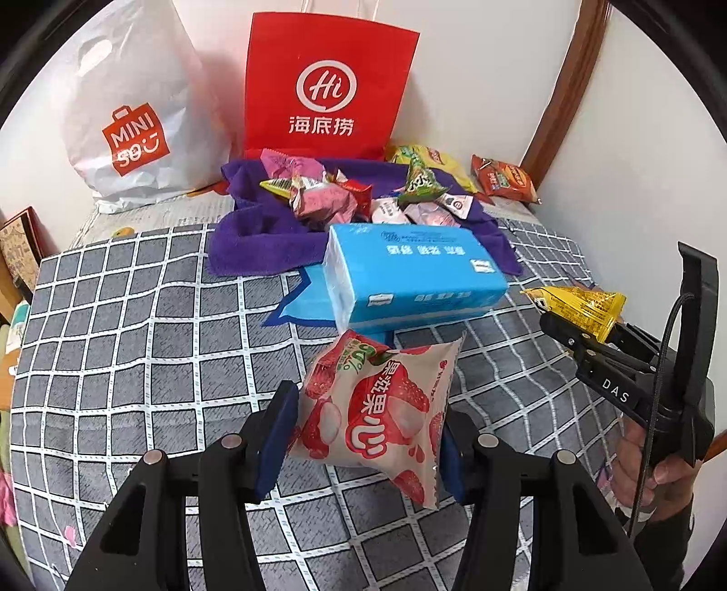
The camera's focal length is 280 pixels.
Operator: Depth of the strawberry snack packet at [377, 409] from the viewer? Give it in centimeters.
Robot: Roughly 9.8 centimetres from the viewpoint.
Operator: Tell me the distance from the camera to the red bag at [327, 86]. Give it in centimeters.
Robot: Depth: 29.2 centimetres.
Operator: Where along the depth axis is the spot at pixel [281, 377], counting from the camera? Give it in centimeters.
Robot: 19.9 centimetres.
Operator: What distance is the blue tissue pack at [418, 277] from the camera at? Give it in centimeters.
Robot: Somewhere near 21.2 centimetres.
Operator: Of the purple towel at [268, 241] and the spot at pixel [440, 183], which is a longer way from the camera?
Robot: Farther: the spot at pixel [440, 183]
Operator: how about the spot at pixel [205, 286], is it farther than 60 centimetres from the camera
(Y/N)
Robot: N
Operator: Measure the red bag at [327, 86] to the spot at pixel [281, 377], straight line. Give it in centimeters.
Robot: About 37.7 centimetres apart.
Operator: I'm trying to figure out if the spot at pixel [544, 338] or the spot at pixel [343, 225] is closer to the camera. Which?
Robot: The spot at pixel [343, 225] is closest.
